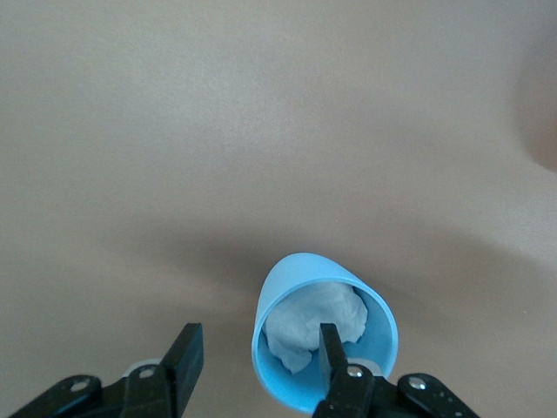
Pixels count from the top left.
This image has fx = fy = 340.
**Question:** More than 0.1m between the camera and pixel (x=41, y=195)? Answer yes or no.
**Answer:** Yes.

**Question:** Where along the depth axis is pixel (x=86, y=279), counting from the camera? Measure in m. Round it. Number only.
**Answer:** 0.26

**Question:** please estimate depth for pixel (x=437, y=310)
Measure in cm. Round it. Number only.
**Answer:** 29

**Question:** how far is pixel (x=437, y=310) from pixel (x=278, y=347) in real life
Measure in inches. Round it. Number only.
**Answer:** 6

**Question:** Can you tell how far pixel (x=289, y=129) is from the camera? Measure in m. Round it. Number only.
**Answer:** 0.26

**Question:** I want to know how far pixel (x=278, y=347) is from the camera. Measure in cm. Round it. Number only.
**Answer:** 22

